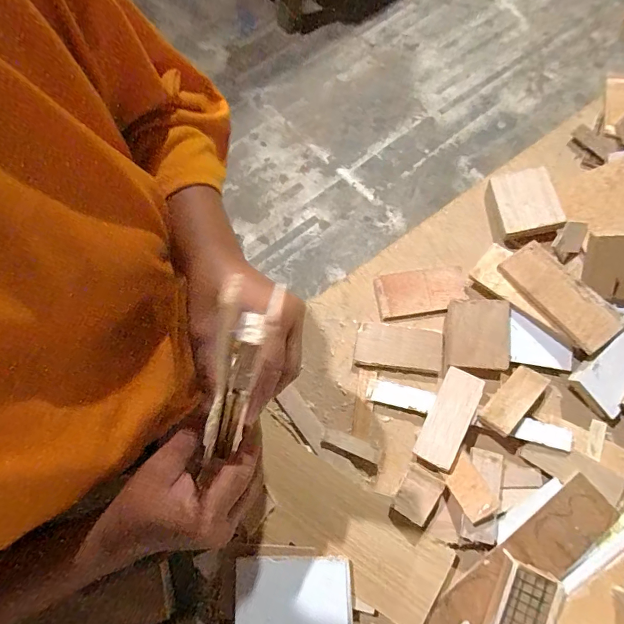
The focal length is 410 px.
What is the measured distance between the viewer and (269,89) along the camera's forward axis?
171.7 cm

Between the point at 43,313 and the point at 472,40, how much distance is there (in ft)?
6.470

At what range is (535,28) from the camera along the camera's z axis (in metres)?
1.648

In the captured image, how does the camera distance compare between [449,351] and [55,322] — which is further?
[449,351]

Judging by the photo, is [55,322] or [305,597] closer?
[55,322]

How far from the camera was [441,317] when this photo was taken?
450mm

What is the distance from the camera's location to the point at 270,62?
5.795ft

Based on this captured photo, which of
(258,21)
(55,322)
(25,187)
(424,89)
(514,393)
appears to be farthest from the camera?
(258,21)

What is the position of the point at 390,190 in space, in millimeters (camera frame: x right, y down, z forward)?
(283, -440, 1480)

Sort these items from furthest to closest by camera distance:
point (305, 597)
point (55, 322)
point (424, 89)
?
point (424, 89)
point (305, 597)
point (55, 322)

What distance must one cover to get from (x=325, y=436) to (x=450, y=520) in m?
0.139

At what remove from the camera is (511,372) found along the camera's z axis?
43.0cm

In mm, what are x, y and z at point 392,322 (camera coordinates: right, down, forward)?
(89, 11, 451)

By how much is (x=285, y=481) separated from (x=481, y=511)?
0.181m

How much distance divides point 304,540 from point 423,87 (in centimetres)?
170.2

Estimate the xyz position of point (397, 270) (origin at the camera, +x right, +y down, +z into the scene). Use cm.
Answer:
(9.9, -4.9, 47.4)

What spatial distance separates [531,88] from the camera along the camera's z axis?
1.563 m

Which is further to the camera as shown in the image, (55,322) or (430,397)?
(430,397)

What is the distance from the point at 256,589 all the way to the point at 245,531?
4.7 cm

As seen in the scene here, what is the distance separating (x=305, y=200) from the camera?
146.9 cm

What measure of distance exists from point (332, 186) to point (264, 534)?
1.305 metres

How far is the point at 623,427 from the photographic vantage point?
413mm

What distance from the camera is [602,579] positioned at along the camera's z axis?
35.9 centimetres
